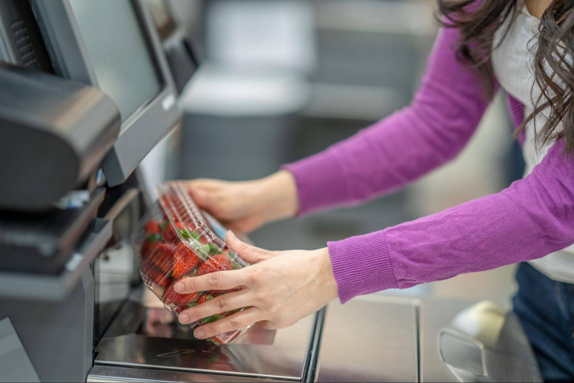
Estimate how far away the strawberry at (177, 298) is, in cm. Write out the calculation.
Edge pixels: (183, 278), (161, 300)
Real size ≈ 3.4 cm
Size in the image = √((183 - 161)² + (300 - 278)²) = 31 px
Focal length ≈ 1310 px
Distance from the camera = focal length · real size / size in the image = 1310 · 3.4 / 31 = 143.7 cm
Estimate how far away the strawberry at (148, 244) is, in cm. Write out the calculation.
Edge pixels: (159, 233), (140, 256)
Real size ≈ 3.3 cm
Size in the image = √((159 - 140)² + (256 - 233)²) = 30 px
Distance from the camera = focal length · real size / size in the image = 1310 · 3.3 / 30 = 144.1 cm
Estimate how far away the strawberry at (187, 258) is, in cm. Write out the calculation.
Edge pixels: (180, 242), (180, 277)
Real size ≈ 3.7 cm
Size in the image = 277 - 242 = 35 px
Distance from the camera = focal length · real size / size in the image = 1310 · 3.7 / 35 = 138.5 cm
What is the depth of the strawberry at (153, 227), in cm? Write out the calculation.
Edge pixels: (144, 229), (161, 229)
Real size ≈ 2.0 cm
Size in the image = 161 - 144 = 17 px
Distance from the camera = focal length · real size / size in the image = 1310 · 2.0 / 17 = 154.1 cm
